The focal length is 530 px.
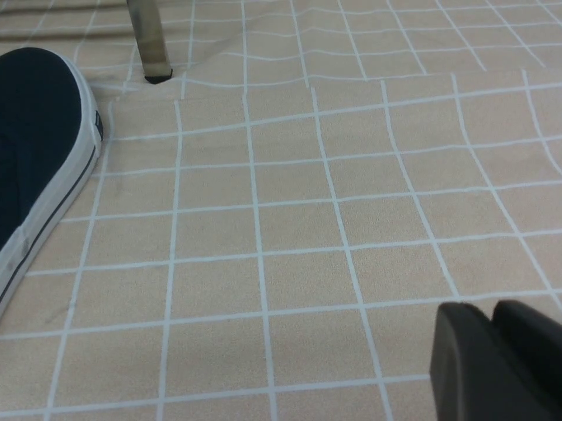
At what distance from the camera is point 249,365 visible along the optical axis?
0.784ft

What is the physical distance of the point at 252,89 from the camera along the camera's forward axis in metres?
0.412

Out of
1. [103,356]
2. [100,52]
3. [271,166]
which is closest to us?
[103,356]

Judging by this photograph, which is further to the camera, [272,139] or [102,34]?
[102,34]

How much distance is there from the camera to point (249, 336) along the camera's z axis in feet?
0.820

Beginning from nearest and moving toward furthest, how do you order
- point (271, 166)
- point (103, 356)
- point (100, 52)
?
point (103, 356) → point (271, 166) → point (100, 52)

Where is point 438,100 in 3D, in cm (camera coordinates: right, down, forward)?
(11.0, -7.7, 37.9)

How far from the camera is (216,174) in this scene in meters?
0.337

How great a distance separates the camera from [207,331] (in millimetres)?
252

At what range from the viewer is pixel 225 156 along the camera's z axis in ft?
1.147

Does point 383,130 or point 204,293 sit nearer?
point 204,293

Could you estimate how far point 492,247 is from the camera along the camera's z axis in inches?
11.40

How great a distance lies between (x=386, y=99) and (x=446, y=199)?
0.332 feet

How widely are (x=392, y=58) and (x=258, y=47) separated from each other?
11.3cm

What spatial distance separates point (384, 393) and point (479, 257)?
0.098 m

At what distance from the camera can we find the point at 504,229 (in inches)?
11.77

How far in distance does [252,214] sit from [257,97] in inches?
4.75

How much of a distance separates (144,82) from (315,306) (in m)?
0.247

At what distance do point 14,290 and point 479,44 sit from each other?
404 mm

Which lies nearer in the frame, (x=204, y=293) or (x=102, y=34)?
(x=204, y=293)

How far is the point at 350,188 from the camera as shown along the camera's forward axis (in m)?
0.325

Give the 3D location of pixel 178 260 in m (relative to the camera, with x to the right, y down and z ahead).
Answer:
(-0.055, 0.027, 0.285)

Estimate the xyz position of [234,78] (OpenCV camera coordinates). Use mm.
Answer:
(-37, -106, 423)
